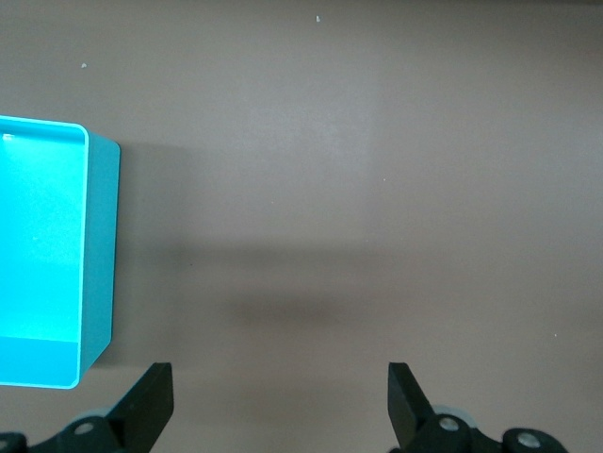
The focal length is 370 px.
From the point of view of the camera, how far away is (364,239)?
1.733 feet

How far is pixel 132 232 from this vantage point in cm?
51.2

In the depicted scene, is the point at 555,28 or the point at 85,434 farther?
the point at 555,28

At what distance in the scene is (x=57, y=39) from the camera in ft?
1.538

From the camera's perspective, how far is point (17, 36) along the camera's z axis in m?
0.467

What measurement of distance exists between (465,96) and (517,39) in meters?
0.102

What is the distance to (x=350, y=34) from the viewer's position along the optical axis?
0.484m

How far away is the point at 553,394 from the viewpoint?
1.910ft

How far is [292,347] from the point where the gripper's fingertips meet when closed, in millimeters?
400

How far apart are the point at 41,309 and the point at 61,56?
347 mm

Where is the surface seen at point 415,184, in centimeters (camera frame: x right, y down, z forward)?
(15.9, -6.6, 51.9)

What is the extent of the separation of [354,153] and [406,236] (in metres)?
0.141

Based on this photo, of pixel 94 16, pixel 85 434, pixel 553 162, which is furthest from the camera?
pixel 553 162

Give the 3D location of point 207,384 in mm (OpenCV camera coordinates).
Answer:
(-147, 233, 551)

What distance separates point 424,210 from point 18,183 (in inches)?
22.07

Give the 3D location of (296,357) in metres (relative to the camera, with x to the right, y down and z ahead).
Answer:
(-0.012, 0.191, 0.551)

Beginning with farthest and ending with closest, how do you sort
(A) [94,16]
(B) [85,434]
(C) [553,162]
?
1. (C) [553,162]
2. (A) [94,16]
3. (B) [85,434]

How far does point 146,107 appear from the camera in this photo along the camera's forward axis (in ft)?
1.596

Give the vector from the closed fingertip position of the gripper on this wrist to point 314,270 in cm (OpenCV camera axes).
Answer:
(2.5, -0.5, 36.8)

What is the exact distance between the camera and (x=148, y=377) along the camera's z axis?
0.444 ft

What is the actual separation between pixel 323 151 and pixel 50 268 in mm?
416

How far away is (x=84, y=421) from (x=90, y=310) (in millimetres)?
412

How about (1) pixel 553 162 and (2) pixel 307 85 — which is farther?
(1) pixel 553 162

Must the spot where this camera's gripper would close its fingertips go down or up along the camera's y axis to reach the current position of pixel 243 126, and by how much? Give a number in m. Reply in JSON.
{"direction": "up", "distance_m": 0.203}

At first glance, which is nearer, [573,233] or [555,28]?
[555,28]

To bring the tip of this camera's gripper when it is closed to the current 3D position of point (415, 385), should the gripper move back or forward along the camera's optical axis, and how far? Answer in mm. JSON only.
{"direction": "back", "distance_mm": 37}

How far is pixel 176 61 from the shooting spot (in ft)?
1.573
